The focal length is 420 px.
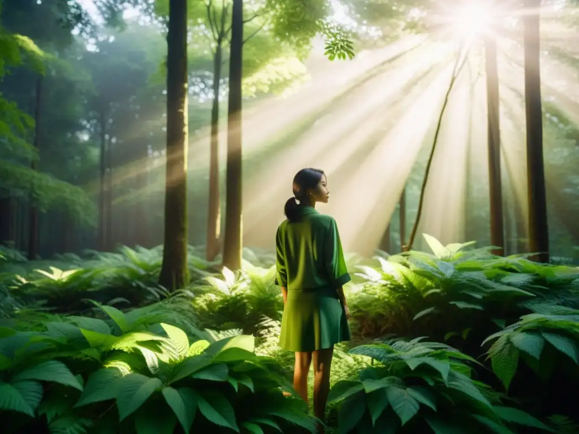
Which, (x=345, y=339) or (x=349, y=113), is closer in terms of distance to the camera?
(x=345, y=339)

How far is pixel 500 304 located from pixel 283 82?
10911 mm

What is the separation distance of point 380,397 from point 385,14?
11.7m

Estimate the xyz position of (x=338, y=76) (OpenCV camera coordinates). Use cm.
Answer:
(216, -624, 1859)

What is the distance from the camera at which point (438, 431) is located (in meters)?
2.89

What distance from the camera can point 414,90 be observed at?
49.5 feet

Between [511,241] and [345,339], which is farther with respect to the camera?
[511,241]

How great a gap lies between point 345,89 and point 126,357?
48.9 feet

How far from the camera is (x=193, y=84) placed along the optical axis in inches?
937

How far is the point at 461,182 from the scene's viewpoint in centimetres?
3186

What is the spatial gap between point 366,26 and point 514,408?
40.2 ft

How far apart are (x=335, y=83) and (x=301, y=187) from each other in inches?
626

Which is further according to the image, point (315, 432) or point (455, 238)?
point (455, 238)

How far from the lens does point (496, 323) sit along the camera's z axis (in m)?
4.78

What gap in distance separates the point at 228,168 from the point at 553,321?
7.35 meters

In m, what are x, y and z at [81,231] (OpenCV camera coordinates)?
(-20.52, 1.48, 41.50)

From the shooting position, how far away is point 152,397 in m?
3.03

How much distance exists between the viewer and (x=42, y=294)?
9.30m

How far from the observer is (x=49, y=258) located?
2406cm

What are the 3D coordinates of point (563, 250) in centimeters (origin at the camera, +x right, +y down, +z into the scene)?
(1717, 211, 2634)

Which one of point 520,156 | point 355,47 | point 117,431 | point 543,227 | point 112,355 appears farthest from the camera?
point 520,156

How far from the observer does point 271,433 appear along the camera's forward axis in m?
3.15

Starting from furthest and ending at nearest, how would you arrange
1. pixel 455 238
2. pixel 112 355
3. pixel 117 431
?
pixel 455 238, pixel 112 355, pixel 117 431
